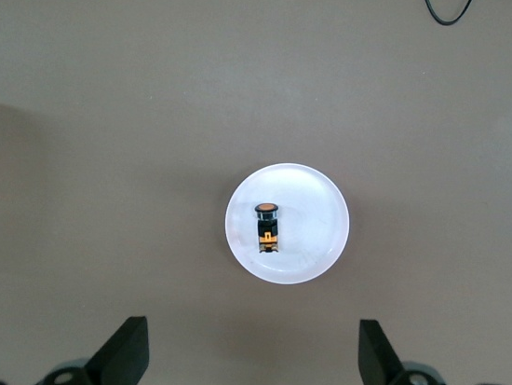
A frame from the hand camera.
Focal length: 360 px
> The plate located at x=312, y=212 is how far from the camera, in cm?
54.7 centimeters
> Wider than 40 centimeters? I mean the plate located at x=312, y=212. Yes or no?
no
